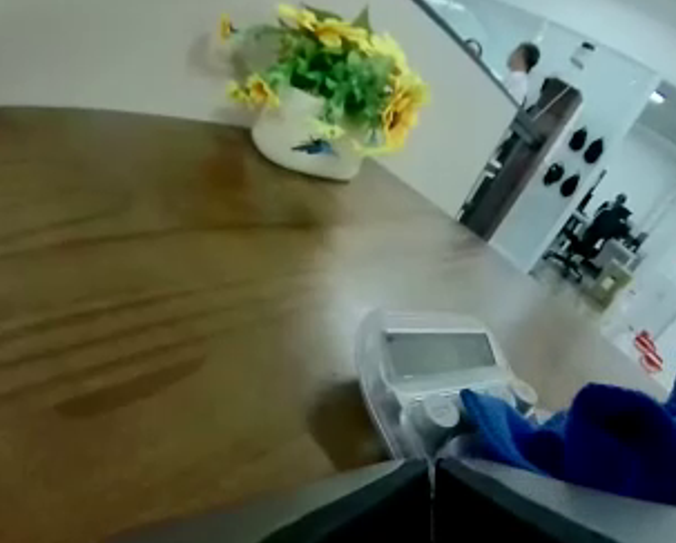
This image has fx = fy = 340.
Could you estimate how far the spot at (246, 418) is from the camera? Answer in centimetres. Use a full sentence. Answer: The spot at (246, 418) is at a depth of 12.8 centimetres.
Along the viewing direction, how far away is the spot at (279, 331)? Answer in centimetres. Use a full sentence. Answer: Looking through the camera, the spot at (279, 331) is about 17.3 centimetres away.
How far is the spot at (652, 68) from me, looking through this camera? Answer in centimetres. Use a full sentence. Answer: Judging by eye, the spot at (652, 68) is 193.0 centimetres from the camera.
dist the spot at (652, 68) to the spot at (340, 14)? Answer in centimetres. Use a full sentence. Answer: Between the spot at (652, 68) and the spot at (340, 14), the distance is 347.6 centimetres.
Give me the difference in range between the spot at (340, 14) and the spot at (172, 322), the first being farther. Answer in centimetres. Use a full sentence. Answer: From the camera, the spot at (340, 14) is more distant than the spot at (172, 322) by 24.1 centimetres.
